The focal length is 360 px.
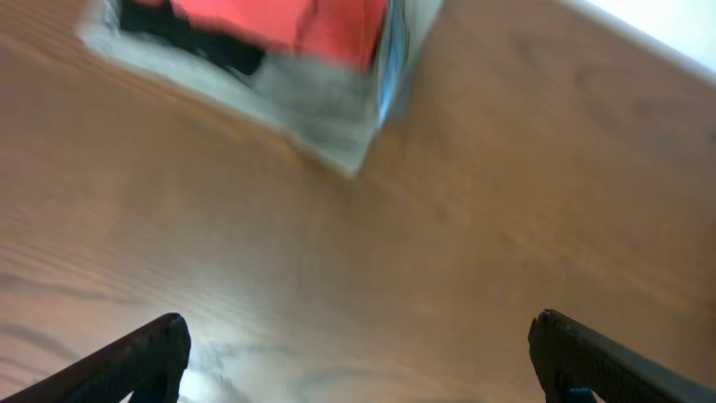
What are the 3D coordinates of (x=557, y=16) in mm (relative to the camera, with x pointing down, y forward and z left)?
(-246, 476, -260)

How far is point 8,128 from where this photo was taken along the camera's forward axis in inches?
12.79

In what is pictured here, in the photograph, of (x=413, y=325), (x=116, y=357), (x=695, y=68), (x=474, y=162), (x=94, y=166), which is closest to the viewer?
(x=116, y=357)

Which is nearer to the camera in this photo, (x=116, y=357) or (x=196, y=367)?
(x=116, y=357)

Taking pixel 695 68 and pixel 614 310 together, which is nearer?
pixel 614 310

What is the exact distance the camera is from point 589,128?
473 mm

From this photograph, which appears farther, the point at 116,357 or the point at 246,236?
the point at 246,236

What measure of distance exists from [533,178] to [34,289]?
52.9 cm

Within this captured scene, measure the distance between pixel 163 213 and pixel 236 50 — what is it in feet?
0.55

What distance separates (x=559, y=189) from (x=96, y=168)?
1.679 ft

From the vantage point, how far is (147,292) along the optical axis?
13.36 inches

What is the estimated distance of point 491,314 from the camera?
1.374ft

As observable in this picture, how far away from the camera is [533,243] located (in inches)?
17.28

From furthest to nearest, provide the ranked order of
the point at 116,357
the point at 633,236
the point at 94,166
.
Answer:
1. the point at 633,236
2. the point at 94,166
3. the point at 116,357

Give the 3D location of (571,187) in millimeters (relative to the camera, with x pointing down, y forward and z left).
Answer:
(-18, 459, -266)

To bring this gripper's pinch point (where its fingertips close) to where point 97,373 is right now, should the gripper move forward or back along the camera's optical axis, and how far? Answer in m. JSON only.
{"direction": "back", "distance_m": 0.032}

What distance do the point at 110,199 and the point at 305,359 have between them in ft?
0.80

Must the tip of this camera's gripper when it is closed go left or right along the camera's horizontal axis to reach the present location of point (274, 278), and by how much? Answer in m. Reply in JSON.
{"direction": "left", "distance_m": 0.087}

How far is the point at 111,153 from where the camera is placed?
1.122 ft

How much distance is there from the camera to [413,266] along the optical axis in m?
0.40

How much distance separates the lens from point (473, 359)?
409mm

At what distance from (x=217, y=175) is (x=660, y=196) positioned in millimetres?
568

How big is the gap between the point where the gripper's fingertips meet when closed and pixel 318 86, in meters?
0.29

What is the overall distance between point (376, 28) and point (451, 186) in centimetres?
19.0

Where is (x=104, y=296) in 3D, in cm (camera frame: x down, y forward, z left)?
(8.7, 33.1, 23.6)

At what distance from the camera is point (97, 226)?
13.16 inches

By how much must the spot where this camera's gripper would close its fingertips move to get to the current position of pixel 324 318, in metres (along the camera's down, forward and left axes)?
(0.087, 0.280, 0.037)
